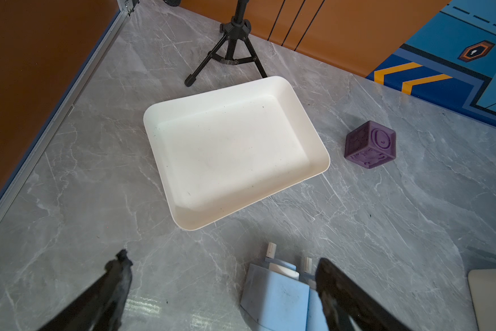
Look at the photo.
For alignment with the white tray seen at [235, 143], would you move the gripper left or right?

right

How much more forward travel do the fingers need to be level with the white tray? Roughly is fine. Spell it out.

twenty-five centimetres

